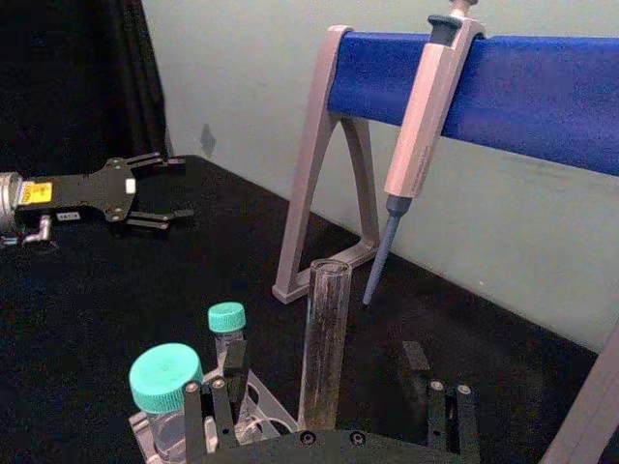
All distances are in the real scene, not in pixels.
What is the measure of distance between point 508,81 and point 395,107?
0.275 feet

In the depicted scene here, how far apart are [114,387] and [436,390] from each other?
0.950 feet

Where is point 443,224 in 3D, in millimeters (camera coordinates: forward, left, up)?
(441, -158, 9)

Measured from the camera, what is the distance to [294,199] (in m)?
0.391

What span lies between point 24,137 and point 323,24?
0.719 m

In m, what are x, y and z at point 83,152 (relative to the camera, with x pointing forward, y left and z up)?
(0.903, 0.534, 0.191)

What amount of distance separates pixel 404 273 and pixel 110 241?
40.6cm

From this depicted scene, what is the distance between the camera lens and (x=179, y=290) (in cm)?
44.0

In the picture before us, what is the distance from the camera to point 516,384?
1.068 feet

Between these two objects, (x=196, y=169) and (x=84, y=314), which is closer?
(x=84, y=314)

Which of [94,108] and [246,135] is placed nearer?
[246,135]

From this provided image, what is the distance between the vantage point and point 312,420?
0.582 feet

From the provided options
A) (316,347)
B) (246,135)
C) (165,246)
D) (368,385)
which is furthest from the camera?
(246,135)

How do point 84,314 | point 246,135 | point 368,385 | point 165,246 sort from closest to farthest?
point 368,385 → point 84,314 → point 165,246 → point 246,135

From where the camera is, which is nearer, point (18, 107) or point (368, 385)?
point (368, 385)

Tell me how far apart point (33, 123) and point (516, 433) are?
1000mm

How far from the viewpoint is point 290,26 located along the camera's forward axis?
521 millimetres

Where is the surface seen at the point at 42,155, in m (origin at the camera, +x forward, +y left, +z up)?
(0.849, 0.596, 0.173)

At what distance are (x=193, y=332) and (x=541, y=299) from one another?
35.2 cm

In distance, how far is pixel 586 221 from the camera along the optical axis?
330 millimetres

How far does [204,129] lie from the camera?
81.8 cm

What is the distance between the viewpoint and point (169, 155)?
100.4 cm

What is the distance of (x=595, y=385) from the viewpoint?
21.4cm
